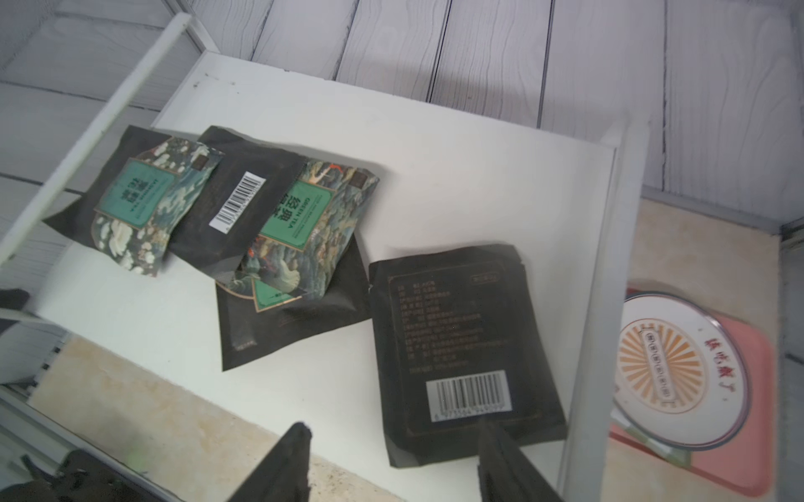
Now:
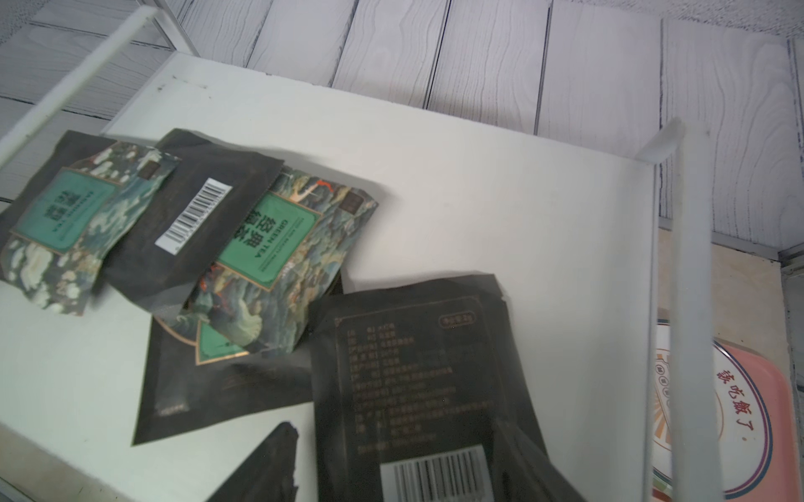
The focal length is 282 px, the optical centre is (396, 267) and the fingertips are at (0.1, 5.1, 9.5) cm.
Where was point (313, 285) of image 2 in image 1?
[334, 245]
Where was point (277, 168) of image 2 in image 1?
[301, 163]
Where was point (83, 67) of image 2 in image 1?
[138, 71]
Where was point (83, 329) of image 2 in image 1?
[158, 286]
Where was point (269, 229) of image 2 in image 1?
[296, 206]
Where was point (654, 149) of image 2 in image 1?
[611, 135]
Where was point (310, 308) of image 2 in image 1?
[334, 262]
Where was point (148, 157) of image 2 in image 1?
[198, 151]
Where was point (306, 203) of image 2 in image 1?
[322, 183]
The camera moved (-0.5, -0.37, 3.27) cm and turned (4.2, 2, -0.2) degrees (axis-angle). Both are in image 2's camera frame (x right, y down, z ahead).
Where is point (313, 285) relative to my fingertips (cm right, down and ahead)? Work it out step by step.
In image 1: (334, 245)
Lens distortion: small, but non-square pixels can throw off triangulation
Estimated depth ≈ 11.2 cm
Right of the camera = (x - centre x) * depth / focal length = (313 - 396) * 11.2 / 282 = -3.3 cm
Down from the camera = (y - centre y) * depth / focal length = (285 - 267) * 11.2 / 282 = 0.7 cm
From the fingertips = (right, down, depth) - fingertips = (-3.3, 0.7, 11.2) - (0.1, 5.1, 9.5) = (-3.4, -4.4, 1.7) cm
If I closed now, would that point be between the fingertips? no
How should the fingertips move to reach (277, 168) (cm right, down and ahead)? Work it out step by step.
In image 1: (301, 163)
Lens distortion: small, but non-square pixels can throw off triangulation
Estimated depth ≈ 13.4 cm
Right of the camera ≈ -5.6 cm
Down from the camera ≈ -4.4 cm
From the fingertips = (right, down, depth) - fingertips = (-5.6, -4.4, 13.4) - (0.1, 5.1, 9.5) = (-5.7, -9.5, 3.9) cm
If I closed now, would that point be between the fingertips? no
